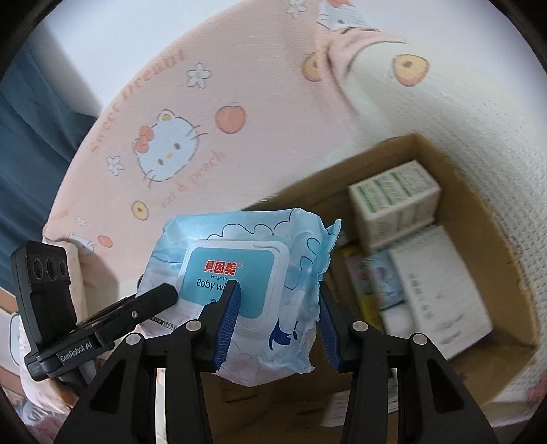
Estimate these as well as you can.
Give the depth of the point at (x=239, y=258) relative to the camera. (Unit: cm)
13.9 cm
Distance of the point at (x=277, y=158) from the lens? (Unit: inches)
18.6 in
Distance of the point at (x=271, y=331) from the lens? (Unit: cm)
10.8 cm
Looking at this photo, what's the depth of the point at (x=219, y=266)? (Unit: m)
0.142 m
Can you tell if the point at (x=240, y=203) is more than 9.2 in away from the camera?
Yes
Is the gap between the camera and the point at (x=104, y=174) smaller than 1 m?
Yes
